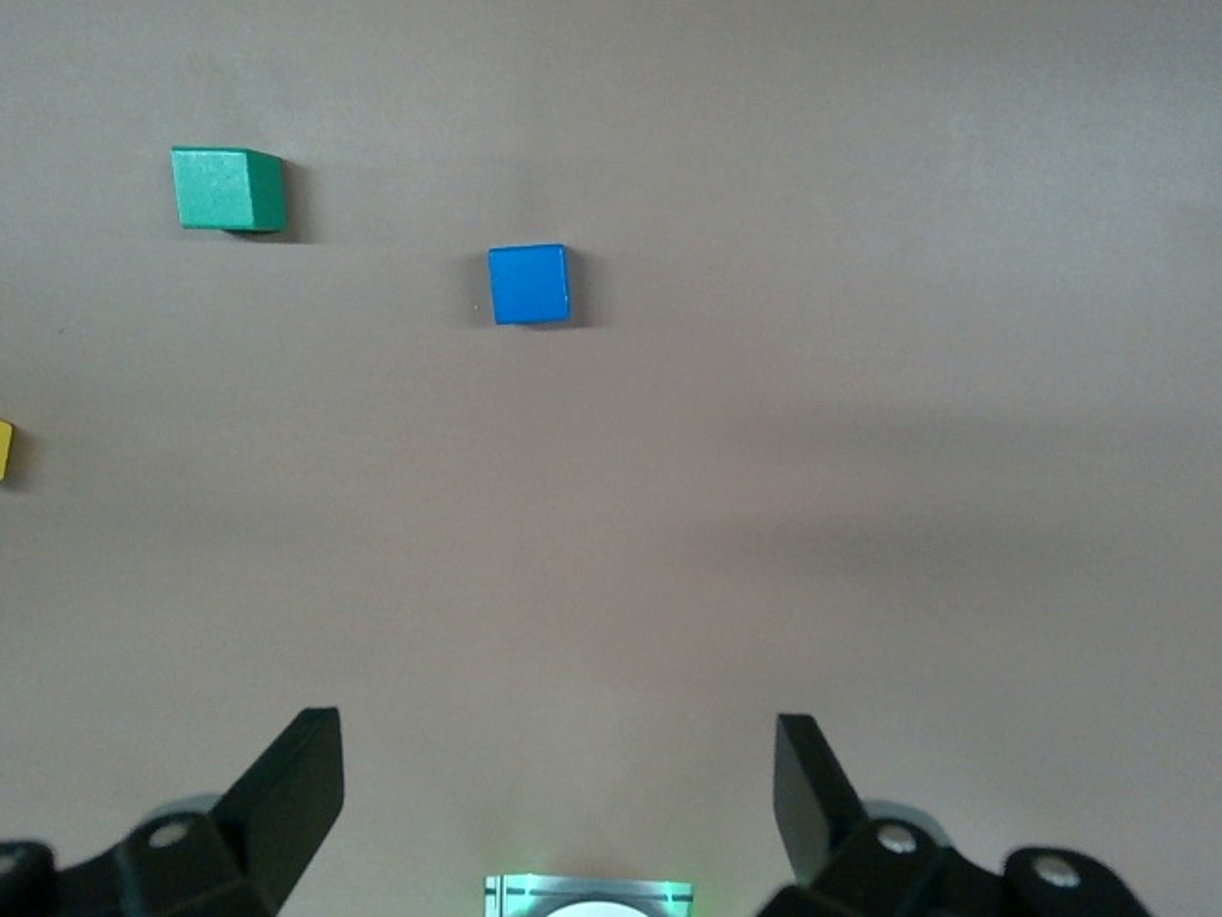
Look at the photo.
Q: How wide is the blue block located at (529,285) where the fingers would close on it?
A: 5 centimeters wide.
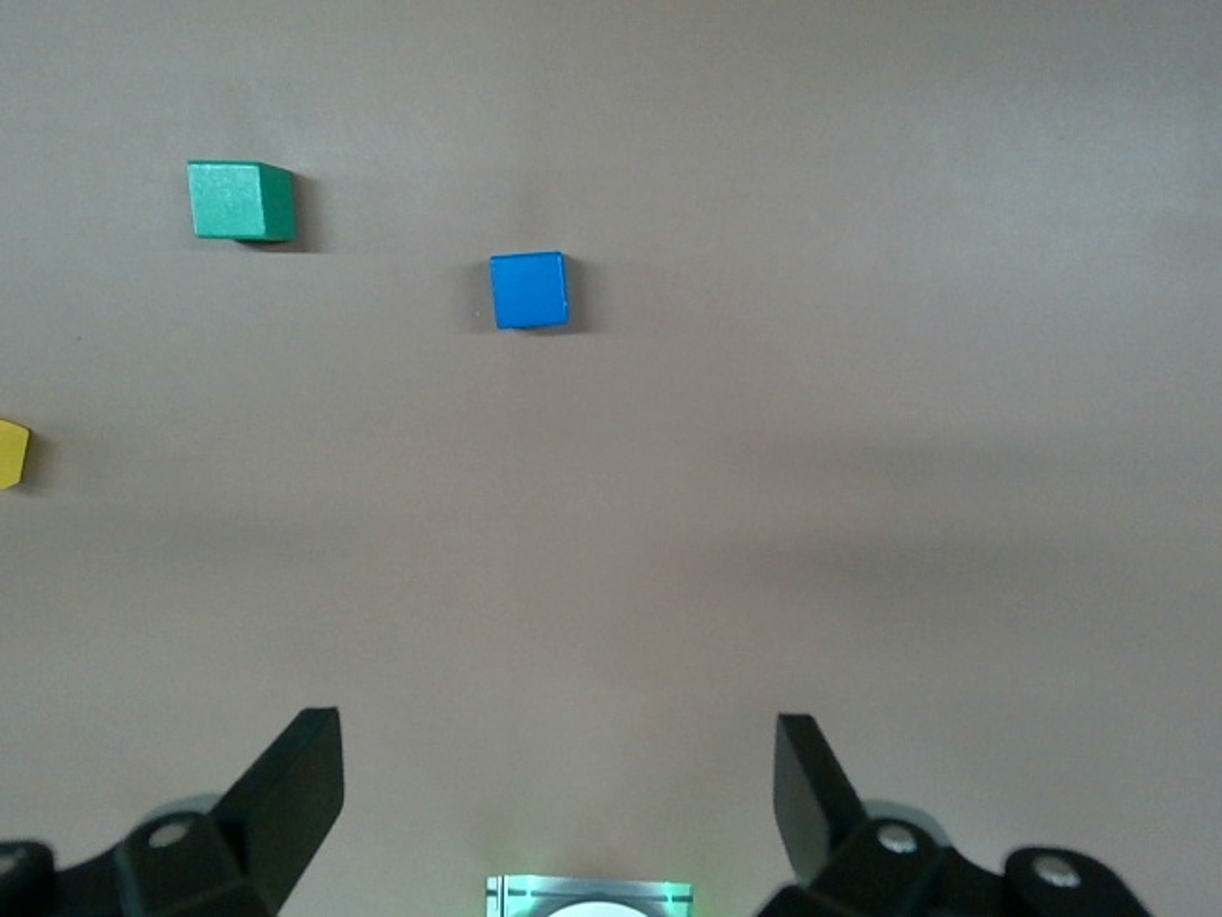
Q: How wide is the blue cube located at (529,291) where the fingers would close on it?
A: 5 centimeters wide.
